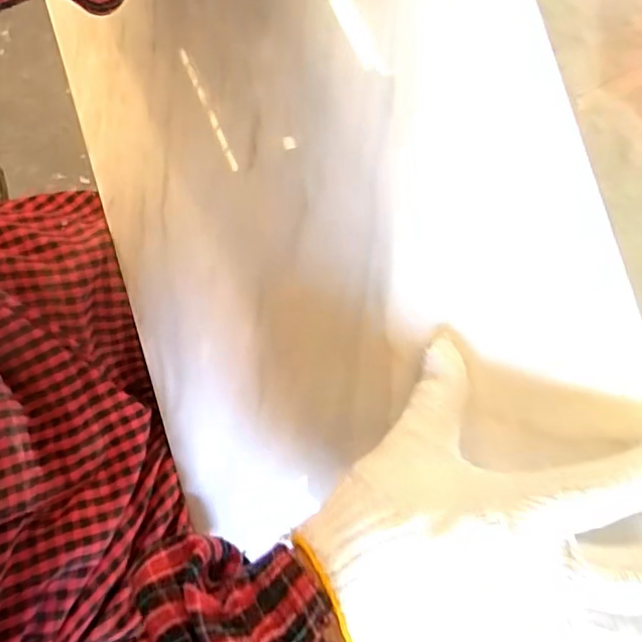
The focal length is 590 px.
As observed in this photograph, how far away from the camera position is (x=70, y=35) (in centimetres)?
38.2

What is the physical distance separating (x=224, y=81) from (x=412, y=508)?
260 mm

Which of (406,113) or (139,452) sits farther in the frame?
(139,452)

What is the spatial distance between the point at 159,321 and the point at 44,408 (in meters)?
0.098

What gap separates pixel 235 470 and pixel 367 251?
18.1 centimetres

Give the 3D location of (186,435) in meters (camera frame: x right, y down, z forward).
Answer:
(-0.100, 0.082, 0.431)

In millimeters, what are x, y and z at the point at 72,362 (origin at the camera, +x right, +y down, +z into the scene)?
(-175, 29, 397)

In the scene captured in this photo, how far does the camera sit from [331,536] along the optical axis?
0.286 meters

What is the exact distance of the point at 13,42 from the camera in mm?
1124

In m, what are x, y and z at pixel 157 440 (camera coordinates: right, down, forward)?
(-0.127, 0.090, 0.450)

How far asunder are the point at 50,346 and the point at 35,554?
12.8cm

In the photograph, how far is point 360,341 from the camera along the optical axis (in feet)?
1.166

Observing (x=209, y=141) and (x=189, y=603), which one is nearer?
(x=189, y=603)

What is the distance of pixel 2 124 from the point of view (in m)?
1.087

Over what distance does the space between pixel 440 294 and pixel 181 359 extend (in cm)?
18.8

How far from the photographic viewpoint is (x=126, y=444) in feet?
1.349

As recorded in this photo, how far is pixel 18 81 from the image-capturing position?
1092 millimetres

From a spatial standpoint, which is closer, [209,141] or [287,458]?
[209,141]

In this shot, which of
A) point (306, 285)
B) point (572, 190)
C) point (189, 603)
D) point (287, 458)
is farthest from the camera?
point (287, 458)

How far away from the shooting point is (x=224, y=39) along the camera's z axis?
0.343 meters

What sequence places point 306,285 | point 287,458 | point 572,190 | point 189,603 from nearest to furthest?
point 189,603, point 572,190, point 306,285, point 287,458

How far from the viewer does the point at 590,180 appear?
1.036 feet

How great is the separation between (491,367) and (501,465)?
0.154ft
